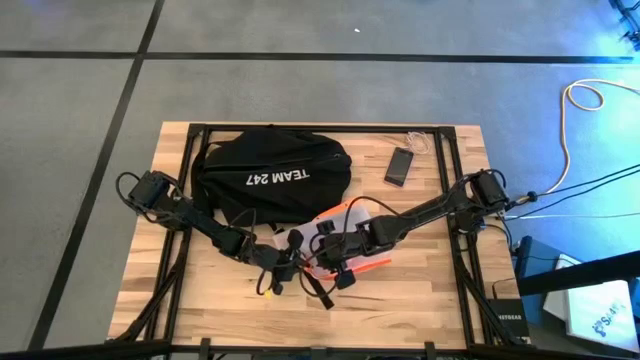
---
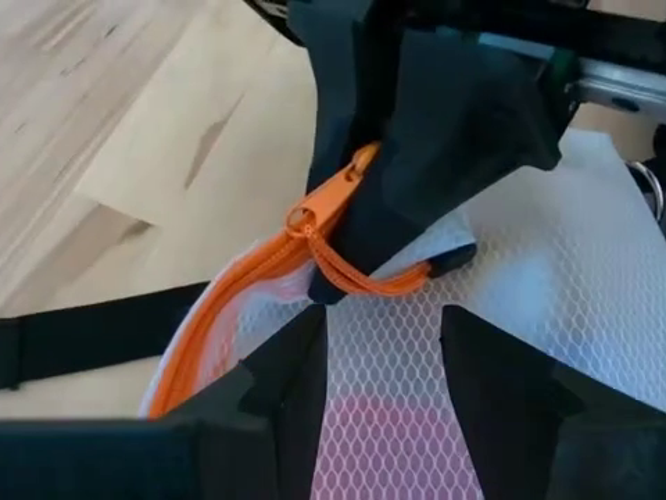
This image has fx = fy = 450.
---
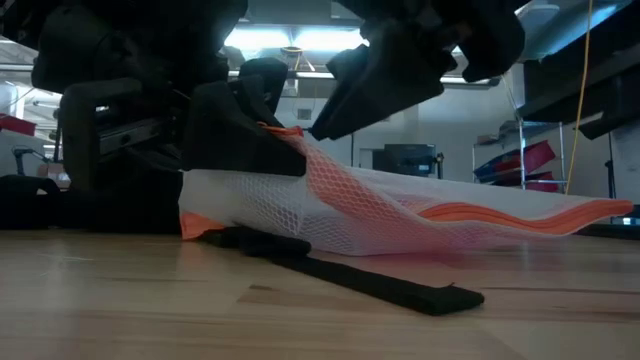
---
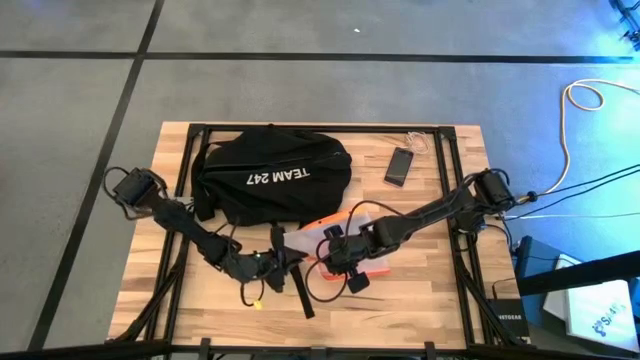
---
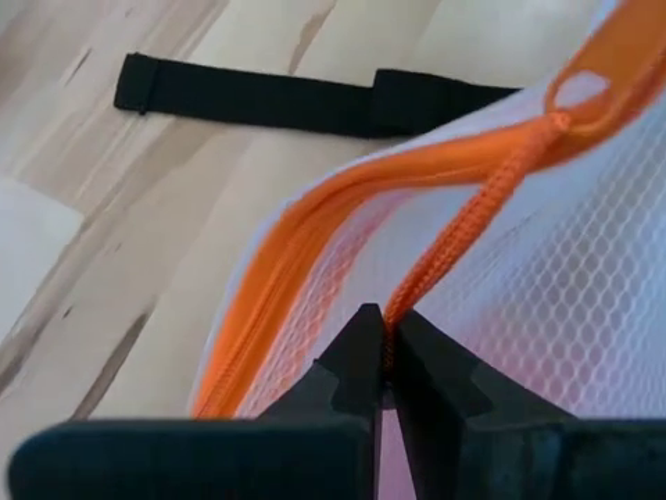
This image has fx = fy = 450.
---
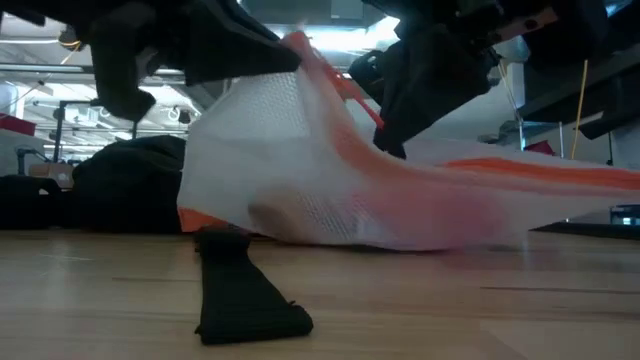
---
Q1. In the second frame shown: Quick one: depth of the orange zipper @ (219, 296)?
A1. 12.1 centimetres

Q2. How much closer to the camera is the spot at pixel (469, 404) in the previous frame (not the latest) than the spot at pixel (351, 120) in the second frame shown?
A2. 6.3 centimetres

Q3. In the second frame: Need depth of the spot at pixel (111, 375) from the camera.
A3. 17.6 centimetres

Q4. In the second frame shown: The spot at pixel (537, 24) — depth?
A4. 10.1 centimetres

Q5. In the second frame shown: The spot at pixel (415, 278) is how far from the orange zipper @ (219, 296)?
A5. 6.0 centimetres

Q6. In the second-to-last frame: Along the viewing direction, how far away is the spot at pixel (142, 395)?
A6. 17.4 centimetres

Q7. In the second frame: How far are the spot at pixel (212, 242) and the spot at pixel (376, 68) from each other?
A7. 11.2 centimetres

